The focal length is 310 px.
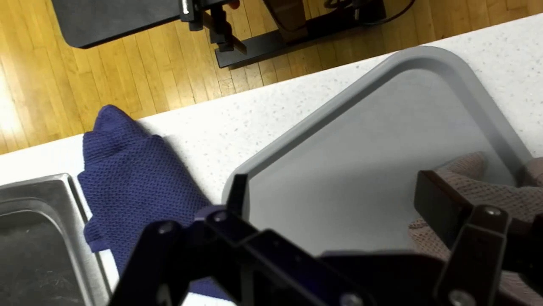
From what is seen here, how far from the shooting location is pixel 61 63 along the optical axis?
4.362ft

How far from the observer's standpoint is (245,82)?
1.227 m

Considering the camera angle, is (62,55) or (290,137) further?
(62,55)

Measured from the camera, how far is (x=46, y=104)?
1370 millimetres

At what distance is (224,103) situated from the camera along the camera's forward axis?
0.359m

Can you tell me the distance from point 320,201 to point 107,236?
0.258 meters

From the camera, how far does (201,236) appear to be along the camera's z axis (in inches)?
4.28

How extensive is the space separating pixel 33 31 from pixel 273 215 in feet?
5.002

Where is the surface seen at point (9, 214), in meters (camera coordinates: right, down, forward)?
(-0.375, 0.092, 0.438)

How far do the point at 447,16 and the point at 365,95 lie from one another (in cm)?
100.3

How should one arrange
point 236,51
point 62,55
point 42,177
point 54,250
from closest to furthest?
1. point 42,177
2. point 54,250
3. point 236,51
4. point 62,55

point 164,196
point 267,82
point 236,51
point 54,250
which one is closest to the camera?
point 164,196

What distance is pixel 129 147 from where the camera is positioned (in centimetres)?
34.9

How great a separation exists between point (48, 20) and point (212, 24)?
129.9cm

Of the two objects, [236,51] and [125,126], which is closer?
[125,126]

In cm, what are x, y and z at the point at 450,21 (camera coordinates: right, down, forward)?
(62.1, -44.9, 109.1)

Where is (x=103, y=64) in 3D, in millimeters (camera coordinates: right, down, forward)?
(-719, -355, 1302)

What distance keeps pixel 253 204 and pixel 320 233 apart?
0.086m

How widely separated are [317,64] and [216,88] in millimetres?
412

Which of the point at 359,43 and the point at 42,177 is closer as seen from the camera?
the point at 42,177

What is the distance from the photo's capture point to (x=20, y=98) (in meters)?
1.385

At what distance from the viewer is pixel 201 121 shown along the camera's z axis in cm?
36.7

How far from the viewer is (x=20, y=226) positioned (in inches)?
17.46
